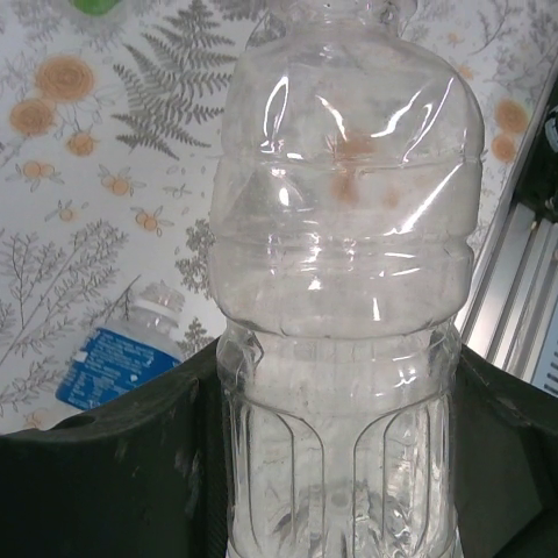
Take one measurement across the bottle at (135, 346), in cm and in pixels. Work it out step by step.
True span ≈ 10.0 cm
Endpoints: (67, 402), (181, 310)
Span in the image = √((181 - 67)² + (402 - 310)²) = 146 px
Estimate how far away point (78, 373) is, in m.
0.264
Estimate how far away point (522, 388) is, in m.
0.092
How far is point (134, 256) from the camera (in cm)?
33.8
